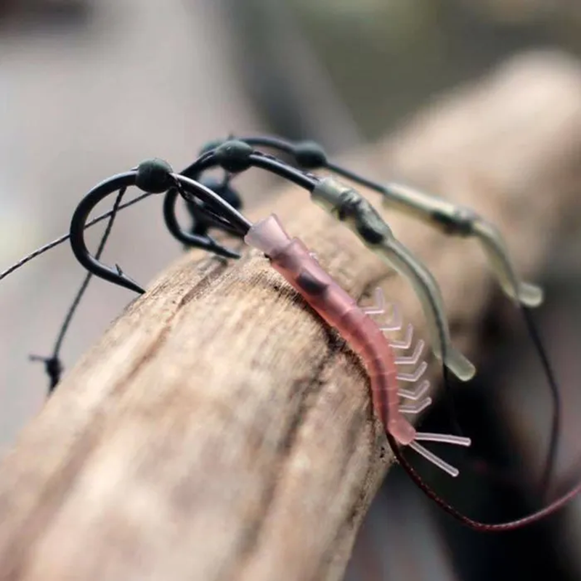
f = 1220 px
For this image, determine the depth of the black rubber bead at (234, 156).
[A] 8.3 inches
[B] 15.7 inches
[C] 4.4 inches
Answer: [C]
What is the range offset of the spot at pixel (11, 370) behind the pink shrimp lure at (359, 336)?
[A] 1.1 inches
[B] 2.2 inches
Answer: [B]
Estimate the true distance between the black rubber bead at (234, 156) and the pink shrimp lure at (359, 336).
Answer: 0.8 inches
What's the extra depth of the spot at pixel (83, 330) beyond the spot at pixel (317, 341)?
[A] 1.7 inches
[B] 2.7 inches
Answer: [A]
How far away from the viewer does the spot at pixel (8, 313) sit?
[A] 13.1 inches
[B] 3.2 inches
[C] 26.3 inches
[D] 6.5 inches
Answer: [D]
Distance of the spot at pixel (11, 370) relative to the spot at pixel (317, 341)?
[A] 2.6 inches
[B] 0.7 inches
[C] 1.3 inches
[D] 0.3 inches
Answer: [A]
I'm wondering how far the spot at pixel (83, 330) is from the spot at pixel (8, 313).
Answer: 0.8 inches
